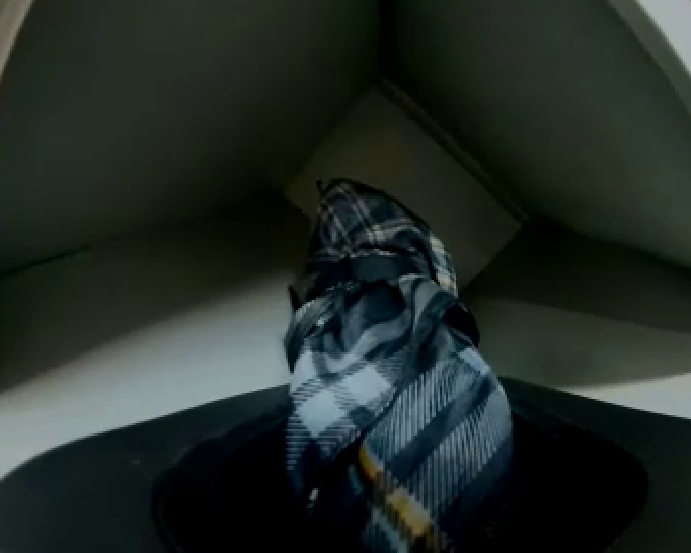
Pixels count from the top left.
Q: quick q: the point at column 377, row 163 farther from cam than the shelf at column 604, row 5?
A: yep
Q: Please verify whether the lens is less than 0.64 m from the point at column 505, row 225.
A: yep
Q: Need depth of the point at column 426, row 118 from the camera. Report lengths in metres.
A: 0.345 m
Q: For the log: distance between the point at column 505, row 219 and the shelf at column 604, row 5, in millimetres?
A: 397 mm
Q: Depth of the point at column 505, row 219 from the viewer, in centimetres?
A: 40.0 cm
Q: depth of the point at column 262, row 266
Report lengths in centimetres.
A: 25.5 cm
